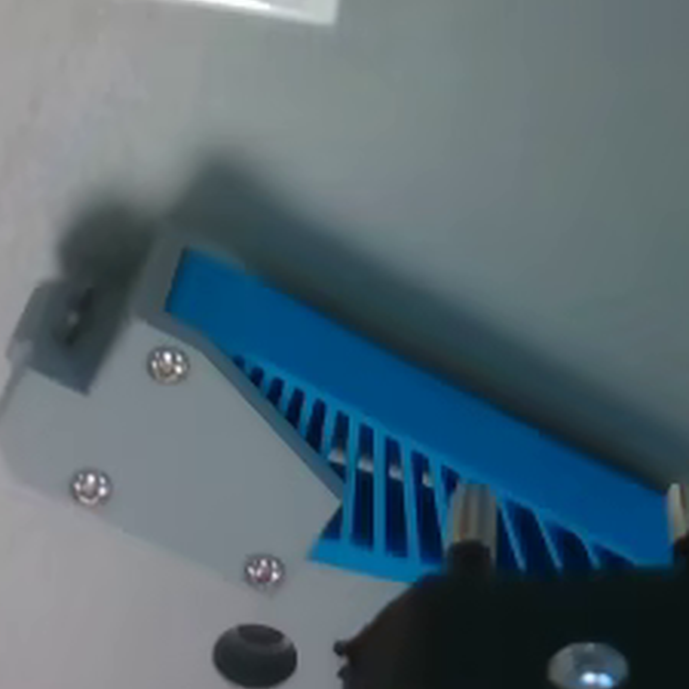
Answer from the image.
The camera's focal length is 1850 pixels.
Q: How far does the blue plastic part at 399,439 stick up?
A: I'd say 3.4 centimetres.
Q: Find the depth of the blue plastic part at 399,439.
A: Roughly 34.2 centimetres.
